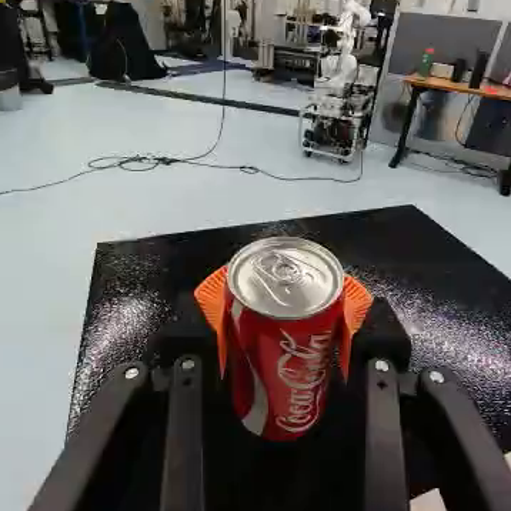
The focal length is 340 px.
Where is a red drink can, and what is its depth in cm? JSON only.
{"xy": [284, 357], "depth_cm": 16.5}
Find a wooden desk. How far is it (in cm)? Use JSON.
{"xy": [481, 89], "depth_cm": 256.1}
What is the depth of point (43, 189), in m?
2.132
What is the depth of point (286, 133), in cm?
355.6
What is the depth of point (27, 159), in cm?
248.6
